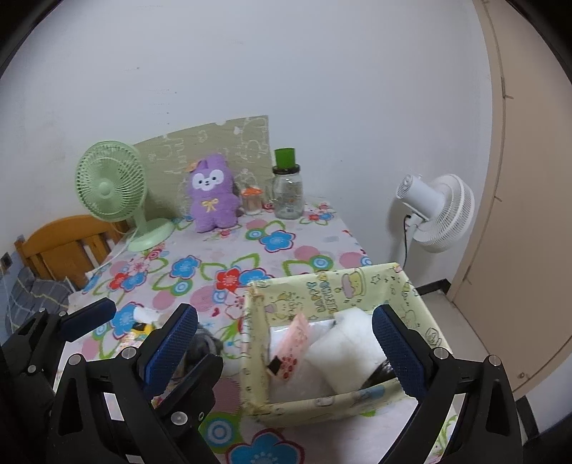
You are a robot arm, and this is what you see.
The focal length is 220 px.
**Question:** How far away from the viewer does the point at (379, 348) sit? Tell me briefly.
**Answer:** About 0.202 m.

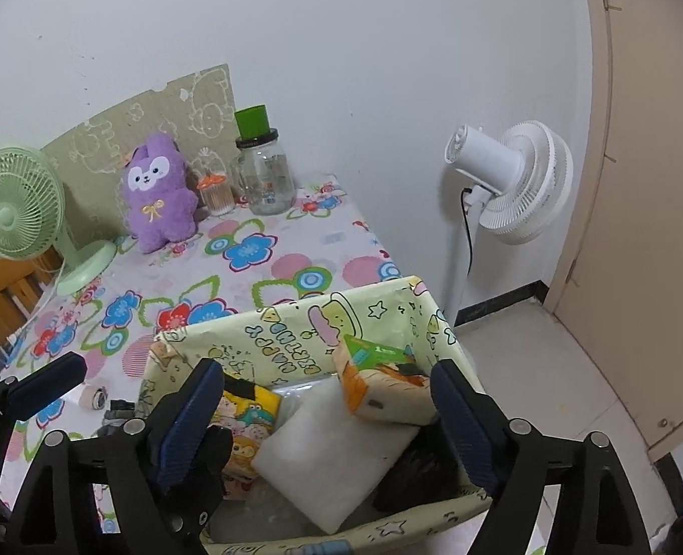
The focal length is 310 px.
**Question:** How far away from the viewer does the point at (529, 431) sit? Tell me briefly.
**Answer:** About 0.065 m.

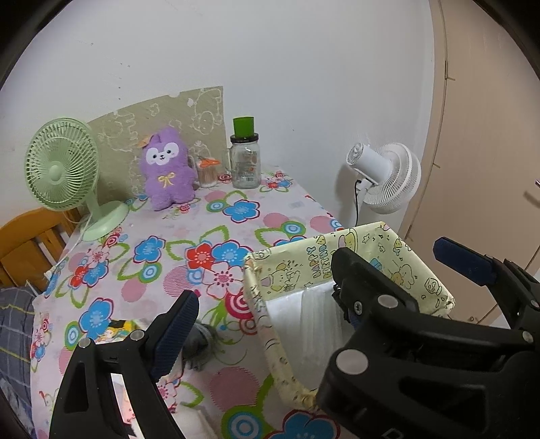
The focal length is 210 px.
**Question:** How far away from the viewer does the point at (154, 126) sit? Tell me briefly.
**Answer:** About 0.461 m.

